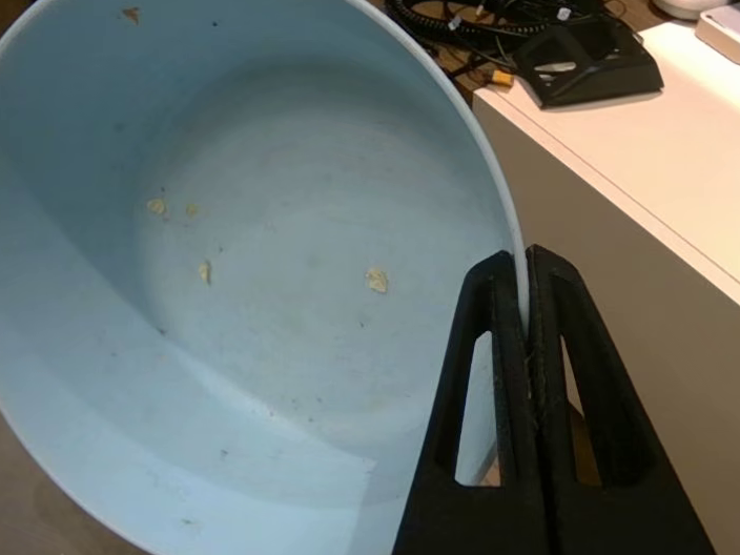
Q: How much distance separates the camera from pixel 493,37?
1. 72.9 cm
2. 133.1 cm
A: 1.
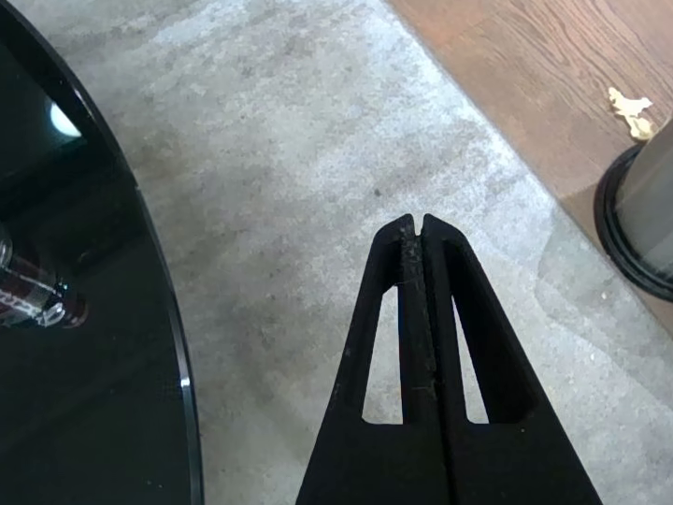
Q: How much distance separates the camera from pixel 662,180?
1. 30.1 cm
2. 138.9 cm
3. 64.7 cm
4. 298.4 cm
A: 3.
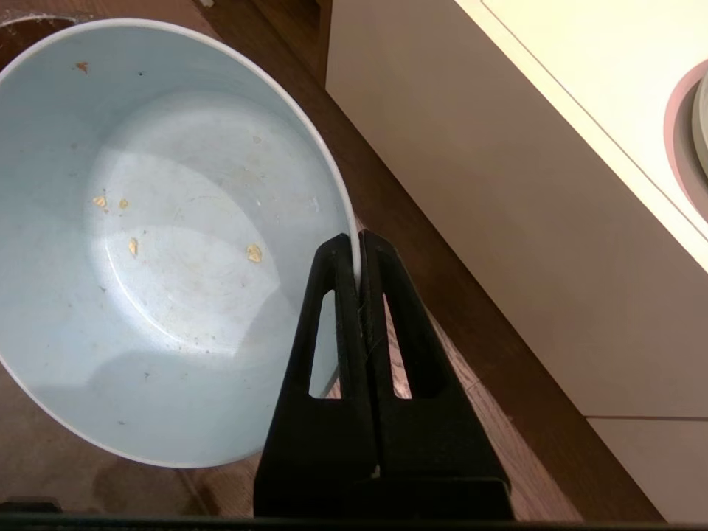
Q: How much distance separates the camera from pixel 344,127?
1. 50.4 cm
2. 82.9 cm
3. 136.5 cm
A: 2.
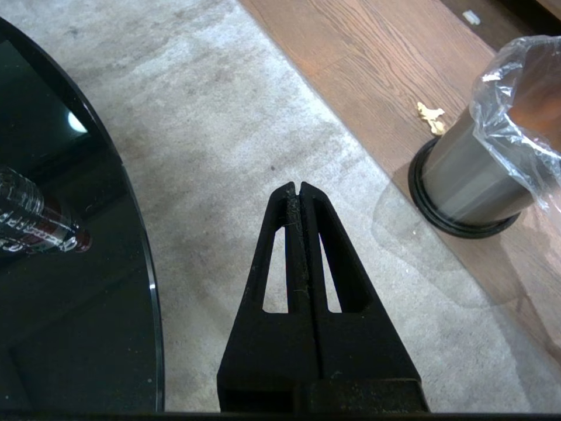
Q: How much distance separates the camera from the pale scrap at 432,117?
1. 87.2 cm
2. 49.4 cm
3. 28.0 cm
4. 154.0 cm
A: 1.
